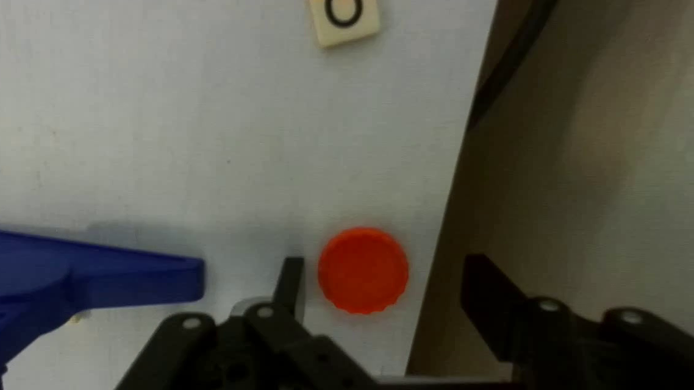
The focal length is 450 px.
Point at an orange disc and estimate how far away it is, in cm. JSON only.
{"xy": [361, 267], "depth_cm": 15.5}
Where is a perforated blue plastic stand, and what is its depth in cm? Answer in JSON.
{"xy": [33, 279], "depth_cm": 13.4}
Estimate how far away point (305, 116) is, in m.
0.14
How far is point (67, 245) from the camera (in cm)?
15.9
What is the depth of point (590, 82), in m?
0.19
